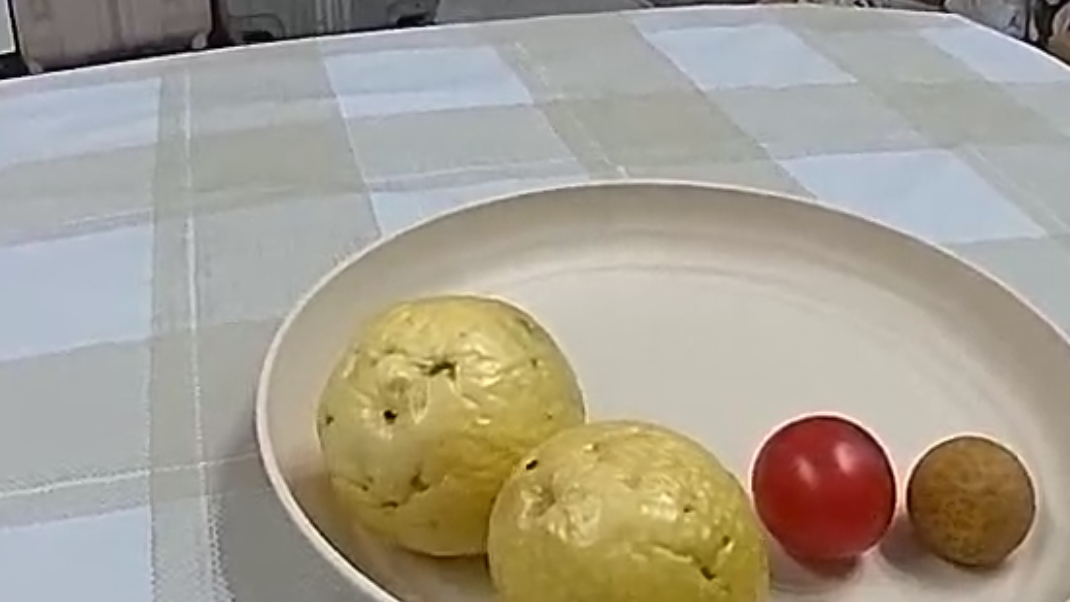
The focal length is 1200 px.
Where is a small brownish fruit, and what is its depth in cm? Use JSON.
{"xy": [964, 500], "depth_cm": 28.6}
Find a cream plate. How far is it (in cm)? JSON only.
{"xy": [717, 315], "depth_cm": 38.3}
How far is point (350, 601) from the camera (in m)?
0.29
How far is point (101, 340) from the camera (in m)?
0.38
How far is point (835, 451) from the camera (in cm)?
29.0
